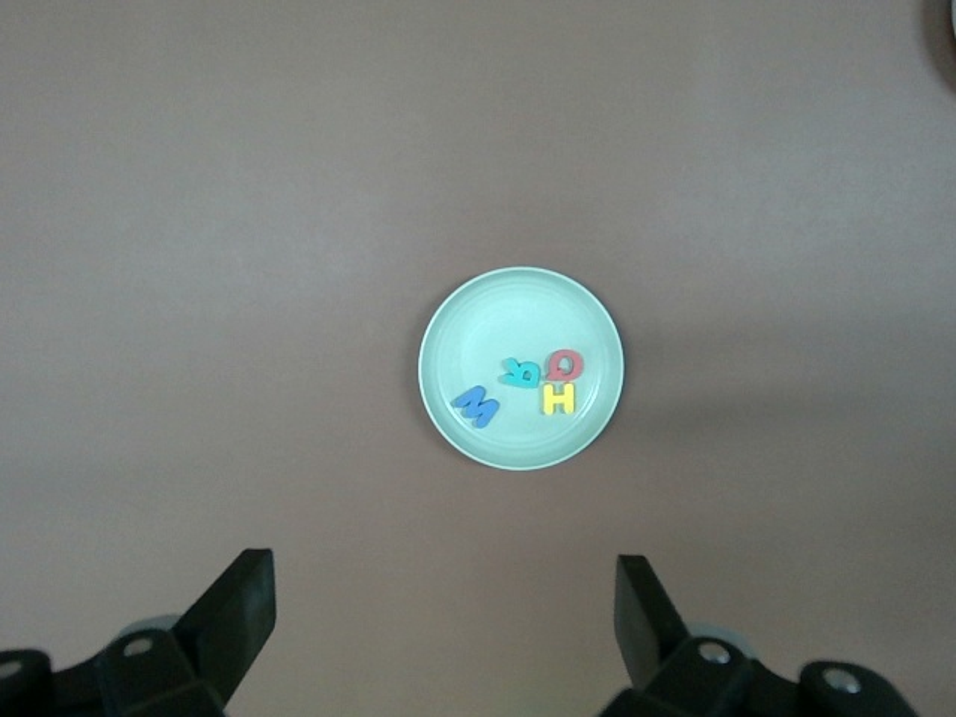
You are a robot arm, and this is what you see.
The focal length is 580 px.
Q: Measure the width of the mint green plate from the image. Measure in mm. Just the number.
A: 198
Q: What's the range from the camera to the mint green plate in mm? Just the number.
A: 574
